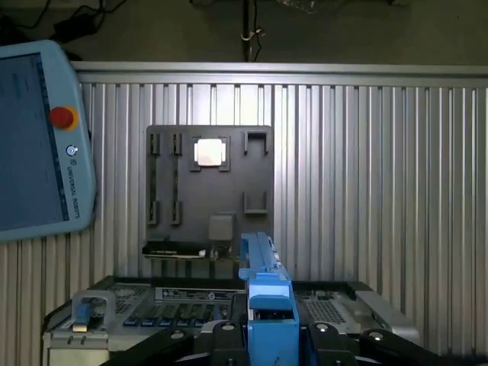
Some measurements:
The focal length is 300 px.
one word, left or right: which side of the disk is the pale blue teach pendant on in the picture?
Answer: left
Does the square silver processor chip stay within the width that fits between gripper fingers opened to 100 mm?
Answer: yes
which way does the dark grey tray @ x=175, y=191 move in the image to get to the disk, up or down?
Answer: down
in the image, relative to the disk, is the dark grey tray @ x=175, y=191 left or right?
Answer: left
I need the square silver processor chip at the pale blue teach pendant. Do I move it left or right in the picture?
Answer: left
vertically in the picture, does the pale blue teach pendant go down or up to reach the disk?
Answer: down
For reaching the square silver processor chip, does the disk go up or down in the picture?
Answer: up
